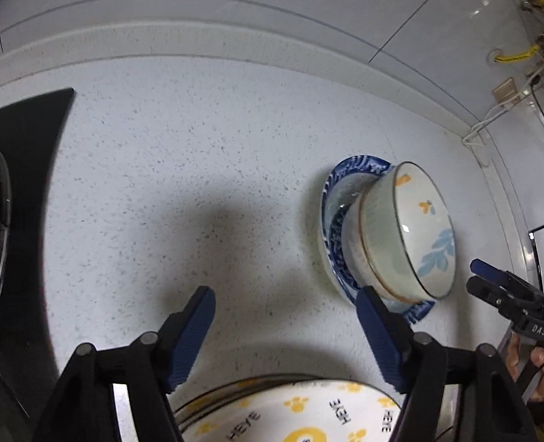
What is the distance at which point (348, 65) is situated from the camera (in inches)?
12.38

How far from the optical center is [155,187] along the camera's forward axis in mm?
183

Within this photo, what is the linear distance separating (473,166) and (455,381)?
74.0cm

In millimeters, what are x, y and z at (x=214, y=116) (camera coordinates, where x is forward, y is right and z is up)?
(230, -59, 106)

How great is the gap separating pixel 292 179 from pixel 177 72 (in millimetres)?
187

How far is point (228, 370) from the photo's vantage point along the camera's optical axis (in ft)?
0.503

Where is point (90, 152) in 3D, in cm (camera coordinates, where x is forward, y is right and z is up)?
(16.8, -16.3, 6.1)

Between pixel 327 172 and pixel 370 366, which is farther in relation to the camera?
pixel 327 172

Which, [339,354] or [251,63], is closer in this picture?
[339,354]

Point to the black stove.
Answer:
(7,210)

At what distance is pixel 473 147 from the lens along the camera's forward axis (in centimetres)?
57.7

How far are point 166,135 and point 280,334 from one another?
198 millimetres

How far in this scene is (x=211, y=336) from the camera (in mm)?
159

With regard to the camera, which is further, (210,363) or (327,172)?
(327,172)

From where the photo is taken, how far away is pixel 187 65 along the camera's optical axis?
242 mm

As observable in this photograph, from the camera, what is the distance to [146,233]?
0.552ft

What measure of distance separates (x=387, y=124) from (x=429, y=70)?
6.53 inches

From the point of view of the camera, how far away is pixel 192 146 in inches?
8.22
